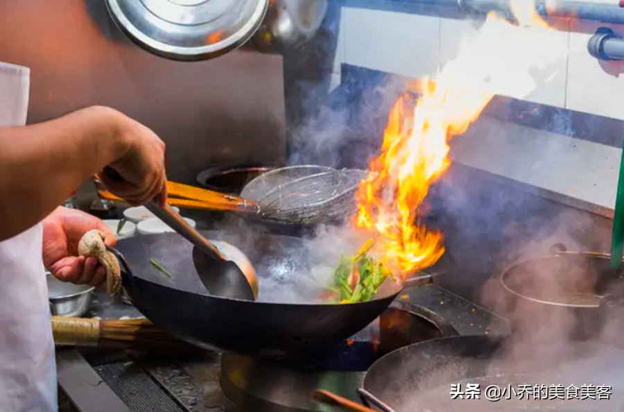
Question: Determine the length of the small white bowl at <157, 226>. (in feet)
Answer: roughly 0.4 feet

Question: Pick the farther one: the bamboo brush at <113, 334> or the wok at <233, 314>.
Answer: the bamboo brush

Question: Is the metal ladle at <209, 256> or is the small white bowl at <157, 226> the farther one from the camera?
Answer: the small white bowl

